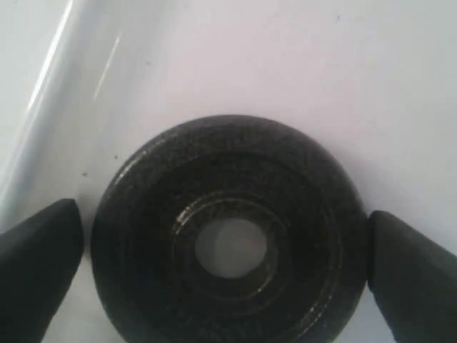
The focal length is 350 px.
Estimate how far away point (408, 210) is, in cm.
11.3
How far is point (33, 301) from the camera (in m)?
0.082
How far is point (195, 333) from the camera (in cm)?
10.0
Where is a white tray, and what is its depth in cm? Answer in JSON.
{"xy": [285, 71], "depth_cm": 10.7}
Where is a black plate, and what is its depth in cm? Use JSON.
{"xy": [228, 244], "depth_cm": 11.0}
